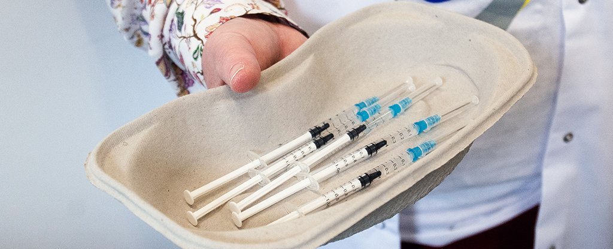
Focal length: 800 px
the syringe at (337, 167) span - 168 mm.
